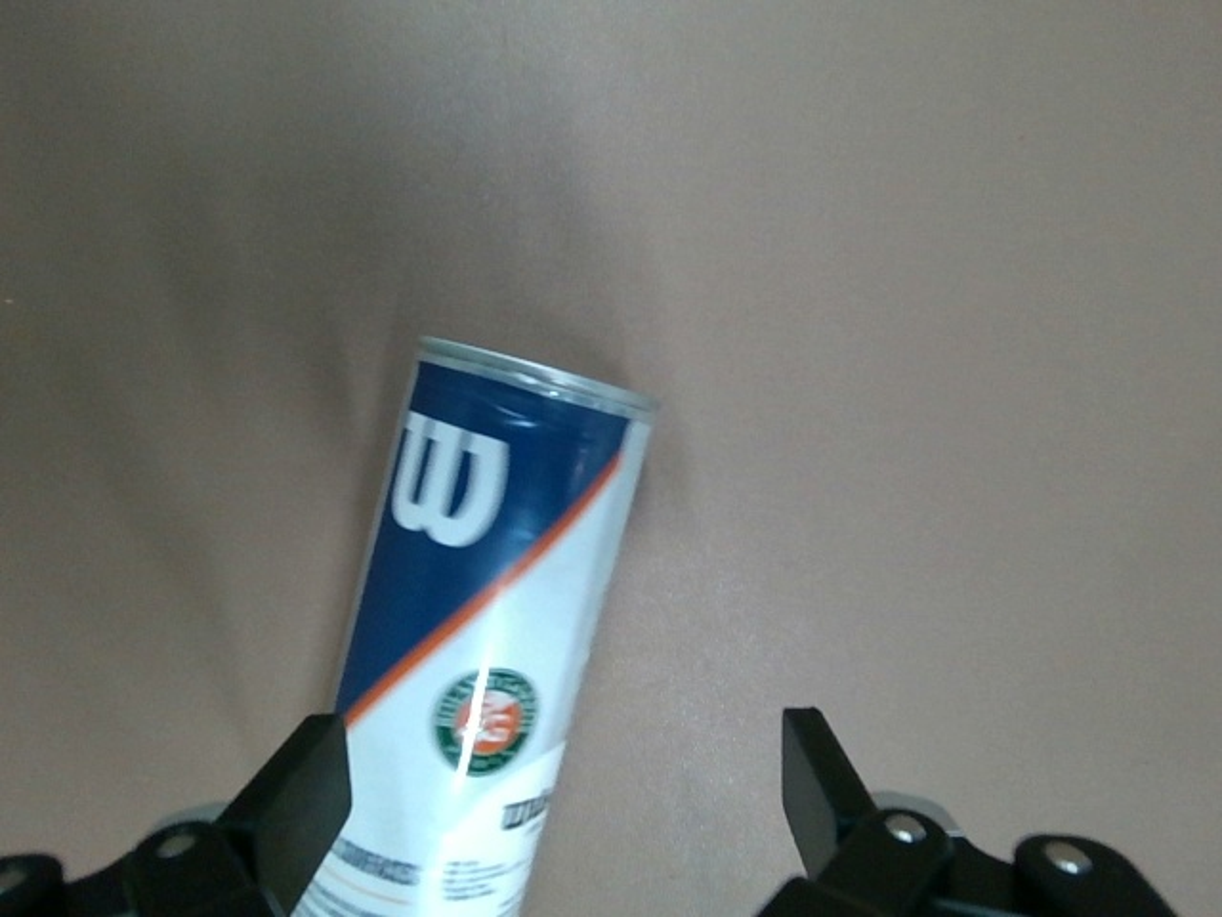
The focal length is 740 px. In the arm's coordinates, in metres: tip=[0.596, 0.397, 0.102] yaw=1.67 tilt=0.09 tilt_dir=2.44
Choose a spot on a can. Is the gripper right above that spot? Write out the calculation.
Can: at (499, 631)
Where the gripper would land: (566, 675)
Error right in the picture ≈ -0.017 m
Error up in the picture ≈ 0.016 m
Picture right, in the arm's axes = (cos(yaw), sin(yaw)) = (cos(1.67), sin(1.67)) = (-0.099, 0.995)
Picture up, in the arm's axes = (-sin(yaw), cos(yaw)) = (-0.995, -0.099)
Move = error right × picture right + error up × picture up = -0.017 × (-0.099, 0.995) + 0.016 × (-0.995, -0.099) = (-0.014, -0.018) m
New position = tip + move = (0.596, 0.397) + (-0.014, -0.018) = (0.582, 0.379) m
Length of the move = √((-0.014)² + (-0.018)²) = 0.023 m
Lined up (within 0.02 m)? 0.023 ≥ 0.02, so no
